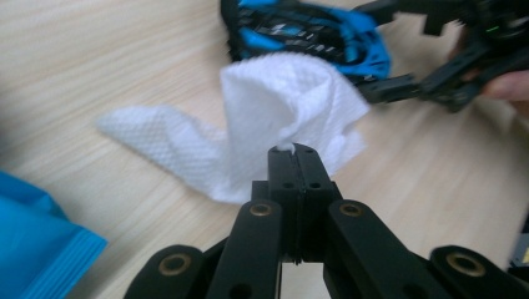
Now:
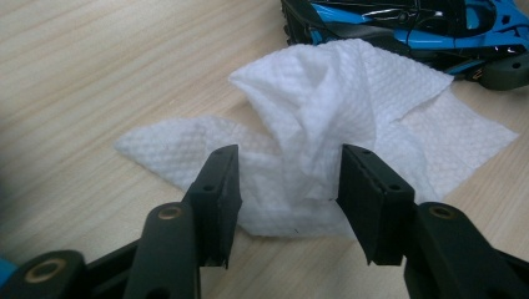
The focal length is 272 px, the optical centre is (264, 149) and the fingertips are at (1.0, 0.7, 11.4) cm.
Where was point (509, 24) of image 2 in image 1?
[376, 60]
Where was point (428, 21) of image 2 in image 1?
[323, 52]
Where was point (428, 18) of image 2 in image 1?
[323, 50]
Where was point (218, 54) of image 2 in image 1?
[175, 56]
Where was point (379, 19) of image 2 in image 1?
[291, 47]
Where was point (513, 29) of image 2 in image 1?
[378, 64]
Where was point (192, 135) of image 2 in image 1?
[154, 117]
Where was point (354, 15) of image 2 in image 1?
[275, 43]
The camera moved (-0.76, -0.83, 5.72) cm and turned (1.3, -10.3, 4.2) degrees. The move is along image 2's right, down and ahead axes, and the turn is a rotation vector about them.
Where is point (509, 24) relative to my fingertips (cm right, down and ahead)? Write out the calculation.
In image 1: (376, 60)
Lens distortion: small
Corrected for the turn = (376, 60) rotated by (-1.3, 10.3, -4.2) degrees = (430, 48)
Disparity in x = 430 − 509 = -79 px
Pixels from centre = 430 − 264 = 166 px
Depth = (focal length × move right − pixels from centre × move ahead) ÷ disparity = (272 × (-0.76) − 166 × 5.72) ÷ (-79) = (-206.72 − 949.52) ÷ (-79) = -1156.24 ÷ (-79) = 14.6 cm
Right of the camera = (x − centre x) × depth ÷ focal length = (509 − 264) × 14.6 ÷ 272 = 13.2 cm
Down from the camera = (y − centre y) × depth ÷ focal length = (24 − 149) × 14.6 ÷ 272 = -6.7 cm
Offset = (right, down, depth) − fingertips = (13.2, -6.7, 14.6) − (1.0, 0.7, 11.4) = (12.2, -7.4, 3.2) cm
Would the fingertips close on that exact spot? no
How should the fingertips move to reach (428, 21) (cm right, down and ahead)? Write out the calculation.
In image 1: (323, 52)
Lens distortion: small
Corrected for the turn = (323, 52) rotated by (-1.3, 10.3, -4.2) degrees = (368, 48)
Disparity in x = 368 − 428 = -60 px
Pixels from centre = 368 − 264 = 104 px
Depth = (focal length × move right − pixels from centre × move ahead) ÷ disparity = (272 × (-0.76) − 104 × 5.72) ÷ (-60) = (-206.72 − 594.88) ÷ (-60) = -801.6 ÷ (-60) = 13.4 cm
Right of the camera ≈ 8.2 cm
Down from the camera ≈ -6.4 cm
Offset = (right, down, depth) − fingertips = (8.2, -6.4, 13.4) − (1.0, 0.7, 11.4) = (7.2, -7.1, 2.0) cm
Would the fingertips close on that exact spot? no
